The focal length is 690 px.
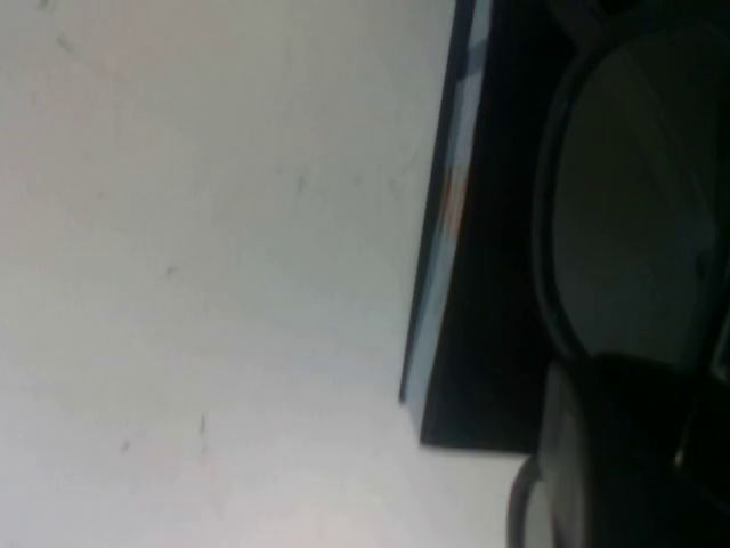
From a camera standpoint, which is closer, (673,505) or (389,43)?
(673,505)

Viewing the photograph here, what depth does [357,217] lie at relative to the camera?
21.5cm

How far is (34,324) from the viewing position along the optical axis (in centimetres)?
21.3

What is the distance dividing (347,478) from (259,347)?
0.172 feet

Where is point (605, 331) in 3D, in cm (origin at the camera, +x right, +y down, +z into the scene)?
(6.4, 1.1, 18.2)

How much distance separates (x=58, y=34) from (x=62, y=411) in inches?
4.44

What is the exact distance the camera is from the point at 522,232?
18.5cm

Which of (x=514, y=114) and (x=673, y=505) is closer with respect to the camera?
(x=673, y=505)

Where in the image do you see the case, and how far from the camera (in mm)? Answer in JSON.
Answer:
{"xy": [491, 285], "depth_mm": 190}

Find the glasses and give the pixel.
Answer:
(627, 228)

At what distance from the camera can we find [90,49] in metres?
0.20

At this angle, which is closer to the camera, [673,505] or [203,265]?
[673,505]

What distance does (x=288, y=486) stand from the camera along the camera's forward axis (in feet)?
0.74

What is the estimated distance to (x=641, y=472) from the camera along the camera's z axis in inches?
2.98

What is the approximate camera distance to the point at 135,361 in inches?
8.54

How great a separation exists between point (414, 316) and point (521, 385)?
4.1cm

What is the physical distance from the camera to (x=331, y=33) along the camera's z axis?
0.672 feet

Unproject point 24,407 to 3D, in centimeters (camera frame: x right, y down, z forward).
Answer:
(-10.5, 3.7, 21.7)

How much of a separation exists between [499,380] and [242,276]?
0.08 meters
